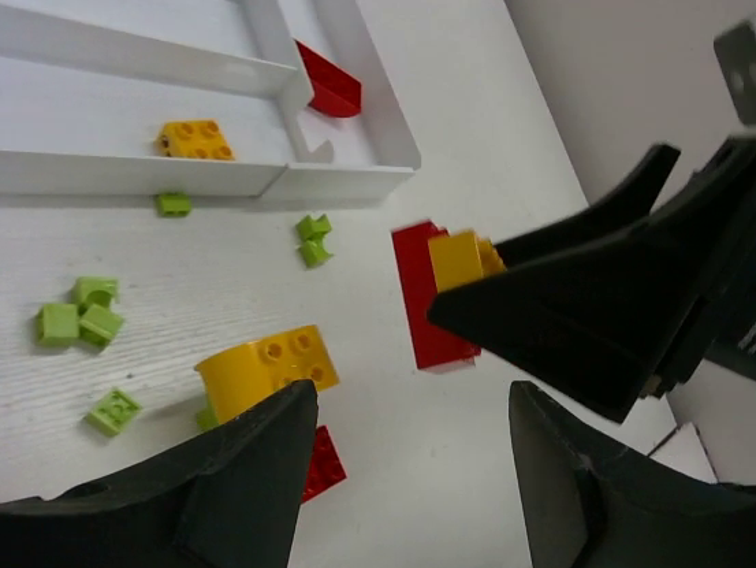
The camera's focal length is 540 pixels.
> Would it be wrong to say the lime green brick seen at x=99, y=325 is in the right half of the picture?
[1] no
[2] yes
2
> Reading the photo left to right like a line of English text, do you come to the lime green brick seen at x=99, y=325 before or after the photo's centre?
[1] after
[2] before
2
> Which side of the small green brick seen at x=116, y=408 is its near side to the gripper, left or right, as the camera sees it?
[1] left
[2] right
2
